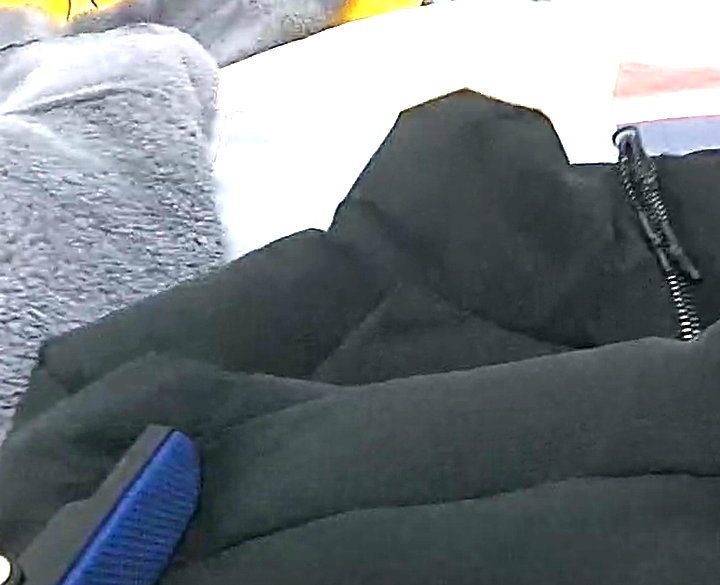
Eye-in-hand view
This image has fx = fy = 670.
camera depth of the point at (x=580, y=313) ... 202 millimeters
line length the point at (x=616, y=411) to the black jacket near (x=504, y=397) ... 21 millimeters
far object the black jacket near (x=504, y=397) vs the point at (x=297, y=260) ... the point at (x=297, y=260)
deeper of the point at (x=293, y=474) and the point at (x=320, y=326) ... the point at (x=320, y=326)
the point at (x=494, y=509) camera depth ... 105 millimeters
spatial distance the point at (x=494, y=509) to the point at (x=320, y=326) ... 108 millimeters
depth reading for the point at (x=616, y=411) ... 113 millimeters
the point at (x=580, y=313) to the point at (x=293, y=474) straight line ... 120 millimeters
